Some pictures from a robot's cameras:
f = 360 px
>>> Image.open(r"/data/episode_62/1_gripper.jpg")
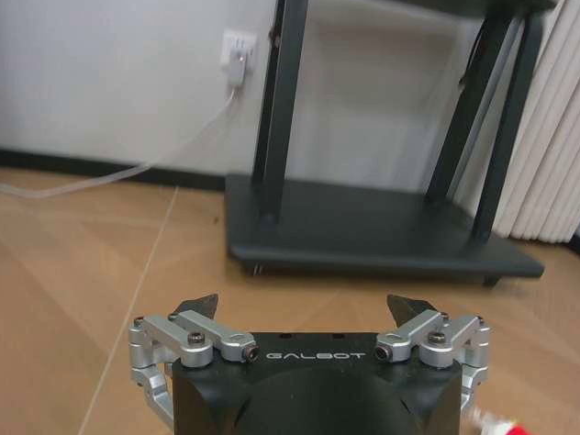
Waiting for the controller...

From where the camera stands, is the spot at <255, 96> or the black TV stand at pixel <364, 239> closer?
black TV stand at pixel <364, 239>
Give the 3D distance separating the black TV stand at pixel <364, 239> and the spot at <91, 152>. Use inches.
30.0
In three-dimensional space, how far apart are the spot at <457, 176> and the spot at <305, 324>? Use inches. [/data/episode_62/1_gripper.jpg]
28.4
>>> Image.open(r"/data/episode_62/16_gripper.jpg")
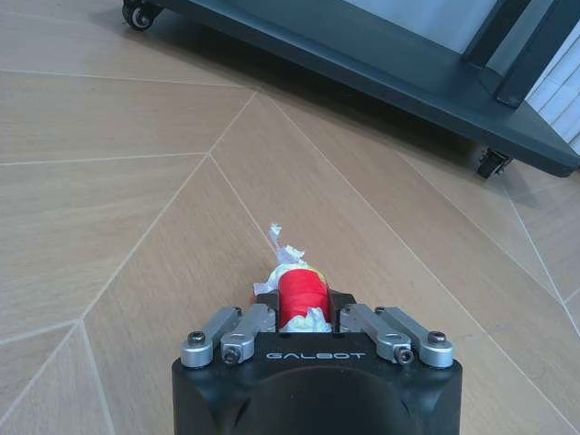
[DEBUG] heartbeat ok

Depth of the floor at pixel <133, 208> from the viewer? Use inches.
10.5
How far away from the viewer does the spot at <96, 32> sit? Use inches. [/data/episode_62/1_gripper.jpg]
33.6
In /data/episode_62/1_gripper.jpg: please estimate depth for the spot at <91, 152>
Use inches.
38.1
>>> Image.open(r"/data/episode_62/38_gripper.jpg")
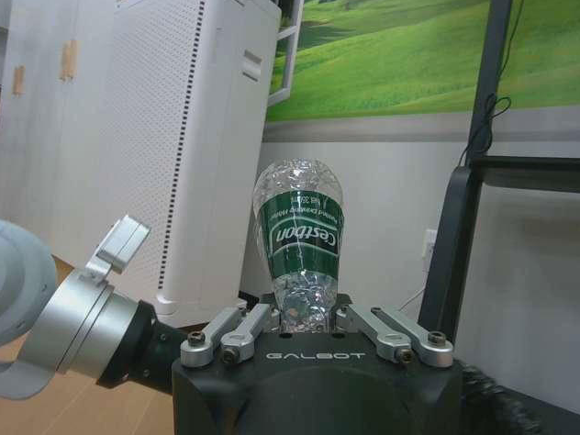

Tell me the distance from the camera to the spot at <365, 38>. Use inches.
48.0
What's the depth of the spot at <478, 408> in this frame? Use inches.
10.1
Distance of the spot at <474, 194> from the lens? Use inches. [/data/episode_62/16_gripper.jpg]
19.5
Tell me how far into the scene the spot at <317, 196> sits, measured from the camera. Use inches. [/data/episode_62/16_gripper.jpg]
14.2
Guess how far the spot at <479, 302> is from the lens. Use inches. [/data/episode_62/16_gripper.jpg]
13.0
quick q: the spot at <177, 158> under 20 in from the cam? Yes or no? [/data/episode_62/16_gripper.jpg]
yes
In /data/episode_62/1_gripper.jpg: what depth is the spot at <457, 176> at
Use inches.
42.2
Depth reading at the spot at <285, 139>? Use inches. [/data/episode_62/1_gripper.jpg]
28.0
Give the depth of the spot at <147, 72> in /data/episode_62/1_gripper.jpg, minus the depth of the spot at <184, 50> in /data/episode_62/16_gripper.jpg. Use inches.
16.0
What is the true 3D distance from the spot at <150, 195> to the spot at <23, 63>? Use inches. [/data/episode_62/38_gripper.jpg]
66.0
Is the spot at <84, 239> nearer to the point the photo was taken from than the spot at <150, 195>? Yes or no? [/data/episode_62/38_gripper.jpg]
no
